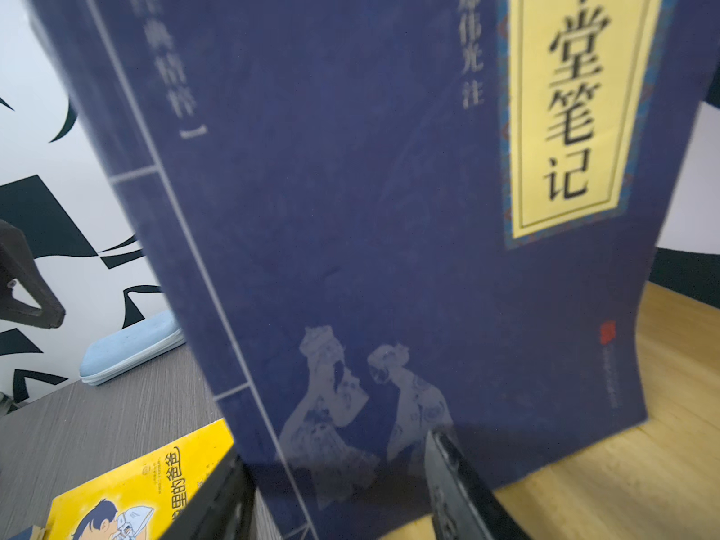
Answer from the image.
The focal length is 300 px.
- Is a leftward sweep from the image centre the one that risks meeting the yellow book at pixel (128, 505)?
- Yes
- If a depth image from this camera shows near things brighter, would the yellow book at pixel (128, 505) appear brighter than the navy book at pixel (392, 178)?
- No
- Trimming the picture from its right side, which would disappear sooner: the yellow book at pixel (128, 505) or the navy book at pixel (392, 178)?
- The navy book
